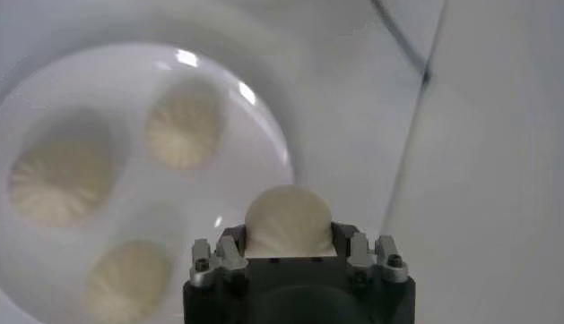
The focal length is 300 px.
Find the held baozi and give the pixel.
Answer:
(289,222)

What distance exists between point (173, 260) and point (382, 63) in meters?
0.404

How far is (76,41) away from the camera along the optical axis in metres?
0.305

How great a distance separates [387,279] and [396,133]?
0.358m

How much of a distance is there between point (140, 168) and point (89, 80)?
0.103 metres

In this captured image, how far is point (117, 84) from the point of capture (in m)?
0.310

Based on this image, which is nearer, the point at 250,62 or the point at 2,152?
the point at 2,152

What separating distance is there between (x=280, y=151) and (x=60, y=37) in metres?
0.261

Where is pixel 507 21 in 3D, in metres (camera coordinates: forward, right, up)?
(0.538, 0.412, 0.256)

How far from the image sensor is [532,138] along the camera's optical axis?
0.597 meters

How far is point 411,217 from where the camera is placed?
1.591ft

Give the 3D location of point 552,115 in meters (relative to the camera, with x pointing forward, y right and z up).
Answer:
(0.619, 0.572, 0.097)

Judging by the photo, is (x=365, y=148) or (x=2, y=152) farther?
(x=365, y=148)

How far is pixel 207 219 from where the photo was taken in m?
0.364

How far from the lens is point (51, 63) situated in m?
0.298

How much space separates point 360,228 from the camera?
1.482ft

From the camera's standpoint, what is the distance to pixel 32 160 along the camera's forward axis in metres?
0.288
